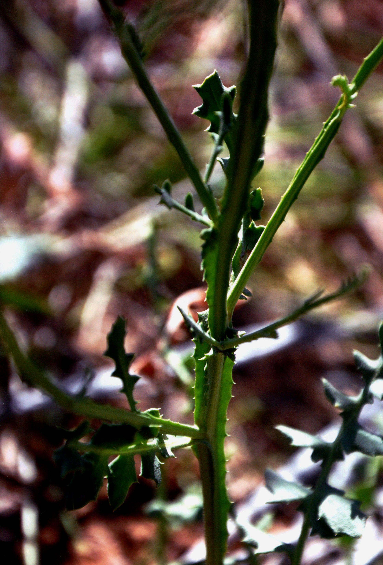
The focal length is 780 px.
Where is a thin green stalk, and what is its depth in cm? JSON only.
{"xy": [130, 447], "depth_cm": 21.8}
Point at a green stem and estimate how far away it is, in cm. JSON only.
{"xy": [294, 314], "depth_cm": 18.1}
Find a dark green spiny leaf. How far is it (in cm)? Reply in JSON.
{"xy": [120, 479], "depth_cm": 22.4}
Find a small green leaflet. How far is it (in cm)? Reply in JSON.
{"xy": [122, 359], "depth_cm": 22.4}
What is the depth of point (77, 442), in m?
0.214
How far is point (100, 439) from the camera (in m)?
0.215
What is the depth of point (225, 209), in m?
0.192
